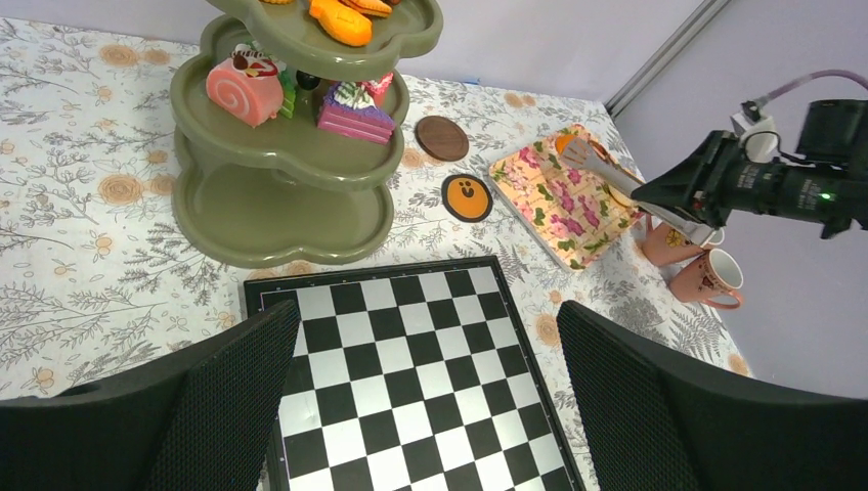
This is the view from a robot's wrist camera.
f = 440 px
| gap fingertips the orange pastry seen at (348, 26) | 264 mm. |
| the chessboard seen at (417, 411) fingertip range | 333 mm. |
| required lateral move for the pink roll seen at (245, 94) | Left. |
